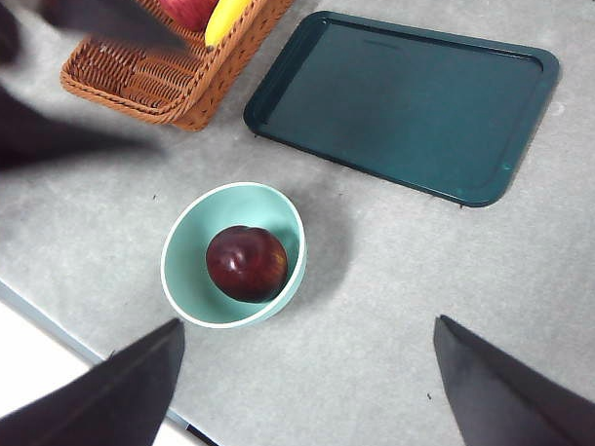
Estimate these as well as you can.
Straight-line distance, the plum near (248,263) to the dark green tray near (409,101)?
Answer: about 21.8 centimetres
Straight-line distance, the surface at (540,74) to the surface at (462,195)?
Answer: about 13.4 centimetres
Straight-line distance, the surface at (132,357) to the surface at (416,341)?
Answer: about 26.5 centimetres
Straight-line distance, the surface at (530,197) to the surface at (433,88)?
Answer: about 13.6 centimetres
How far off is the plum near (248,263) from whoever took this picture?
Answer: about 32.7 centimetres
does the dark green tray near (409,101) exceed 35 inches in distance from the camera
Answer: no
